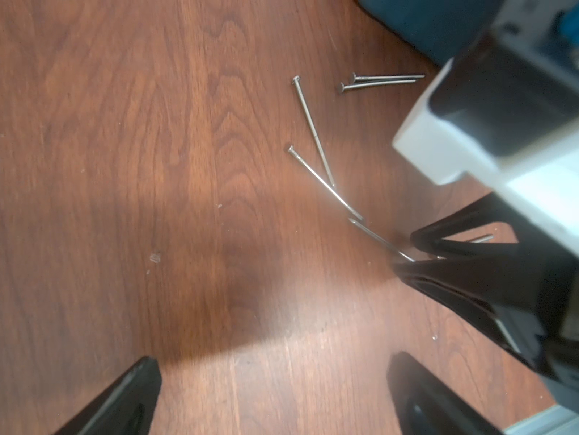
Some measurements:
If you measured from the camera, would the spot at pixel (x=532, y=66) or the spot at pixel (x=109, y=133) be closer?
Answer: the spot at pixel (x=532, y=66)
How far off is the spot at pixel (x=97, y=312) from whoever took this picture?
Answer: 5 in
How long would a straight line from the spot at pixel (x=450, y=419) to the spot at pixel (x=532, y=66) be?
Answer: 3 in
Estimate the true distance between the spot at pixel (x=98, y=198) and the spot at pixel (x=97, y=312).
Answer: 2 in
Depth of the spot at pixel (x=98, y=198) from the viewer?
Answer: 5 in
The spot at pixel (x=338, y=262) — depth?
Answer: 7 in
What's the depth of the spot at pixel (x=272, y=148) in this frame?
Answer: 6 in
